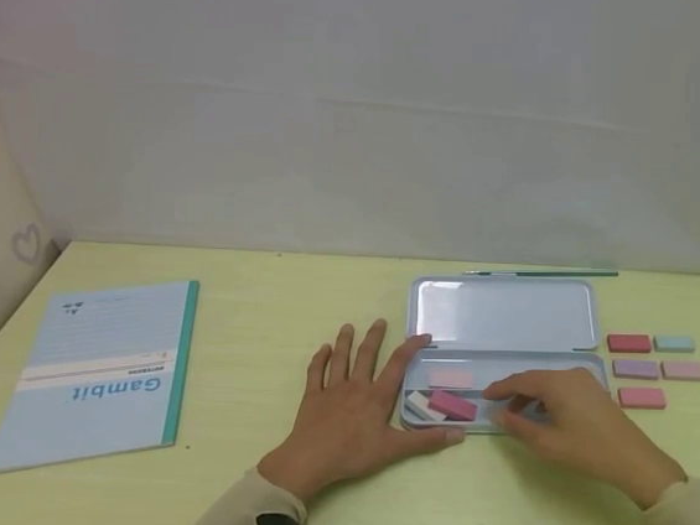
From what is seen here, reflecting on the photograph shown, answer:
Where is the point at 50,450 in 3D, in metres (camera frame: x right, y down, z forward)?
(-0.245, 0.174, 0.575)

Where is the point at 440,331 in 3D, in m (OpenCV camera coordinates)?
(0.094, 0.079, 0.611)

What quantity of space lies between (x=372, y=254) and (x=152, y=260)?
0.252m

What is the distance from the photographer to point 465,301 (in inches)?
23.66

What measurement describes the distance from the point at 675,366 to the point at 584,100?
1.024 feet

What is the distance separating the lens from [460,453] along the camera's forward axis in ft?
1.720

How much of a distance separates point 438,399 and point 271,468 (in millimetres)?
155

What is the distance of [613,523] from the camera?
49.6cm

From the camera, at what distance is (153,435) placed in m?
0.576

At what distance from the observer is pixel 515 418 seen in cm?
47.3

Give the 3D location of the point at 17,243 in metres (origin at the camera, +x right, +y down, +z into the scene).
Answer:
(-0.338, -0.024, 0.707)

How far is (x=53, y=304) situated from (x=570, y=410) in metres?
0.544

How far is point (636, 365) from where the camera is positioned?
564 mm

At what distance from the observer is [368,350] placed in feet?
1.937

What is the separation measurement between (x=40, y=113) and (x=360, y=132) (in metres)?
0.323

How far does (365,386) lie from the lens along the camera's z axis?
561 millimetres

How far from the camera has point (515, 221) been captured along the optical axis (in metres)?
0.636
